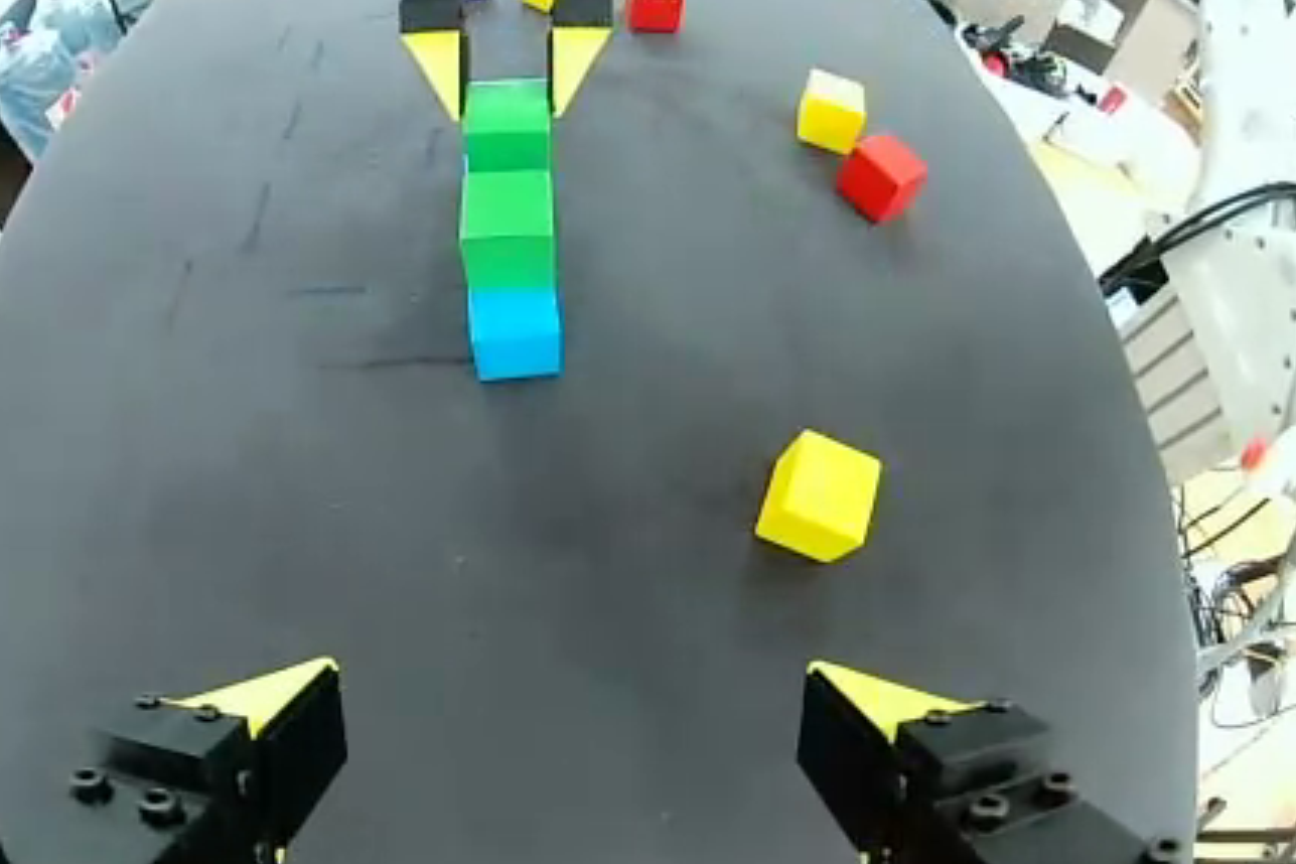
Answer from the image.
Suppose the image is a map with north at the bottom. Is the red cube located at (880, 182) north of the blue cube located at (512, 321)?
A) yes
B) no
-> B
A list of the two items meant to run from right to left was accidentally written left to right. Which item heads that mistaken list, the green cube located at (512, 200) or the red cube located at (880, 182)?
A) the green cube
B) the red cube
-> A
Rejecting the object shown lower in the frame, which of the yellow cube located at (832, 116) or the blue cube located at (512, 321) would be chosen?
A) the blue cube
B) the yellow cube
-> B
